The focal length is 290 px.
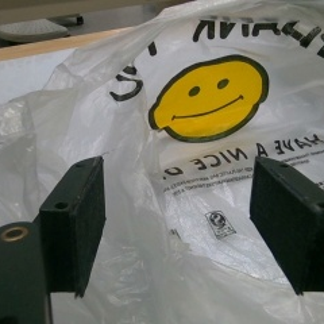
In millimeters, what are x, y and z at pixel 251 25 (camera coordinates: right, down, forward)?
(70, -107, 231)

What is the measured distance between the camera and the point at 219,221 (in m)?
0.220

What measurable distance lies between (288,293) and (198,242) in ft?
0.207

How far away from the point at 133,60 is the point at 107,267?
0.147 m

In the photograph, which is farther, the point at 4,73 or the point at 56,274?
the point at 4,73

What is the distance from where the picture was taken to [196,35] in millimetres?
230

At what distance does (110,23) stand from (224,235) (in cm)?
218.0

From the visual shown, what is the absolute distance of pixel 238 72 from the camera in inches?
10.40

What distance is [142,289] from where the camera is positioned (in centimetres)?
17.9

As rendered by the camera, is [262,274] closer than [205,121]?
Yes

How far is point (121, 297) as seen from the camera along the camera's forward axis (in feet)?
0.575

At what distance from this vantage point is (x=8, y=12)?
121.1 centimetres

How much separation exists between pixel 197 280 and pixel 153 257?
3.2 centimetres

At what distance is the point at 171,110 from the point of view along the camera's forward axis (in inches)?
10.75

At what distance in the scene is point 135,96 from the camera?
0.219 m

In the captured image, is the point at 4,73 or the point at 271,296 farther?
the point at 4,73

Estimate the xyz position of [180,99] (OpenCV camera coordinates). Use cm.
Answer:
(1.6, -5.7, 26.7)
